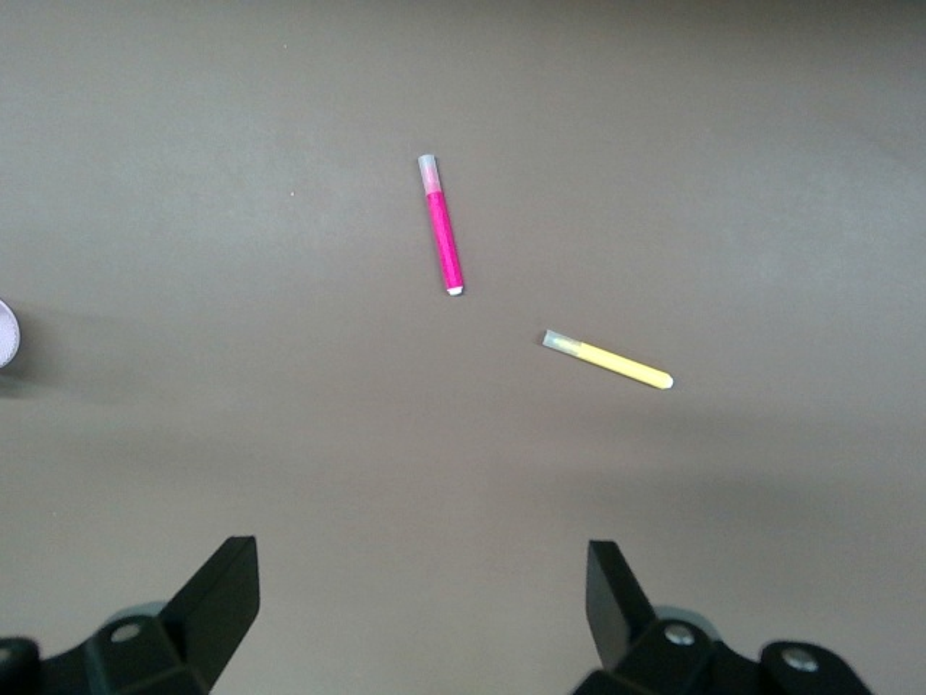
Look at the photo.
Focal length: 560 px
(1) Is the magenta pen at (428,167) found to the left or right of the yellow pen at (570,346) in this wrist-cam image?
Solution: left
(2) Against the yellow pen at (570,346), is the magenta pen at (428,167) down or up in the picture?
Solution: up
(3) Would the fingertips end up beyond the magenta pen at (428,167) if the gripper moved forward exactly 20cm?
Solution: no
